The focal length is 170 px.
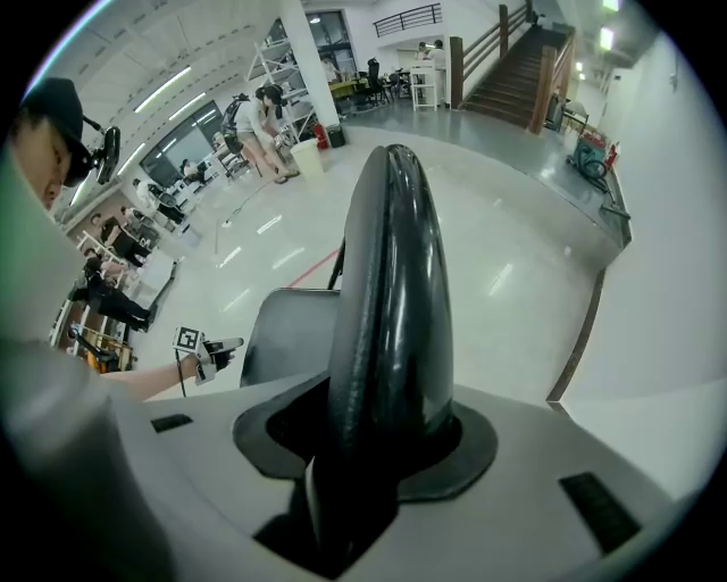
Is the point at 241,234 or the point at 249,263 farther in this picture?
the point at 241,234

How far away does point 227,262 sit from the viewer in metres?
1.414

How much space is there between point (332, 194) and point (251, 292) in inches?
44.80

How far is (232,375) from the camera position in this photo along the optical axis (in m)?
0.883

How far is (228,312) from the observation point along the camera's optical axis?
112.0 cm

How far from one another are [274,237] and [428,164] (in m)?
1.667

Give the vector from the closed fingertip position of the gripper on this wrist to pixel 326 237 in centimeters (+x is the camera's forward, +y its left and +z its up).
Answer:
(113.6, 29.6, 45.0)

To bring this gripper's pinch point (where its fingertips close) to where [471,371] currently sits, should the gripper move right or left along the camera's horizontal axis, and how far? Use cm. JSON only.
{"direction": "right", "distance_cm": 49.1}

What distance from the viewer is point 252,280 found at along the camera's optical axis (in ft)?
3.954

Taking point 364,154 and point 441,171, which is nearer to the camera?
point 441,171

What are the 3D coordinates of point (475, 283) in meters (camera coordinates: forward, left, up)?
(0.862, -0.600, 0.035)

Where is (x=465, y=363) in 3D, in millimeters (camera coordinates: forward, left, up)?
(705, -457, -342)

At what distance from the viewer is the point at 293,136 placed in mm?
2341

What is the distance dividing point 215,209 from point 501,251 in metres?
4.017

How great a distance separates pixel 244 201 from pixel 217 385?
2397 mm

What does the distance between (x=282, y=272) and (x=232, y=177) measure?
4269mm

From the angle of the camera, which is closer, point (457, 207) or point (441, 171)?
point (457, 207)

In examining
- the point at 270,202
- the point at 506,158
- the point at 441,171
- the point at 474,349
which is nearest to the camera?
the point at 474,349

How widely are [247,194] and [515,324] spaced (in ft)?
11.198

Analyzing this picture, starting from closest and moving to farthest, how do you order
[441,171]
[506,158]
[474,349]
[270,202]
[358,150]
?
[474,349] < [506,158] < [441,171] < [270,202] < [358,150]

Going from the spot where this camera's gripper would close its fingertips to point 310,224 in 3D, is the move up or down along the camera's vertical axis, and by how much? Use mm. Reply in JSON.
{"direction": "up", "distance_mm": 604}

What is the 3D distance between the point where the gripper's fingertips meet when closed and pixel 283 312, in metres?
0.486

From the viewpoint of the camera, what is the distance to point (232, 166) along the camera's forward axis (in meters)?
3.243

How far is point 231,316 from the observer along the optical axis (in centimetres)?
109.2

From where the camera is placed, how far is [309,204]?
1.529 meters

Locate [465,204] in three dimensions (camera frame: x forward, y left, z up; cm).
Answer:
(114.4, -75.7, 66.3)

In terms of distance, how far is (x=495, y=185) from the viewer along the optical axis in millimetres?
1074
